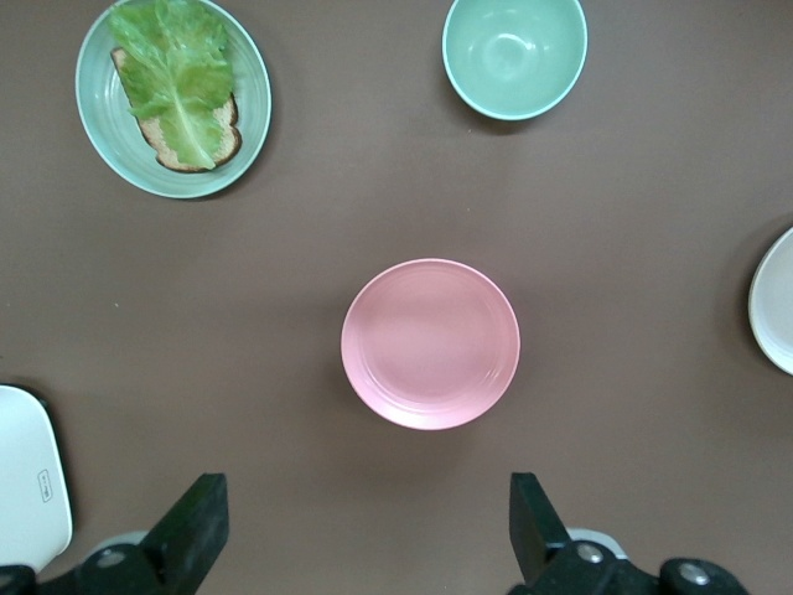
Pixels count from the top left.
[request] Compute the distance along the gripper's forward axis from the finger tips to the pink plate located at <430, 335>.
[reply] ~38.9 cm
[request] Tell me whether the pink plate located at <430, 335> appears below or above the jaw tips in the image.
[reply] above
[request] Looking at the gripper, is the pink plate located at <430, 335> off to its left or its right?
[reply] right
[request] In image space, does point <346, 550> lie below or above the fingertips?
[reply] below
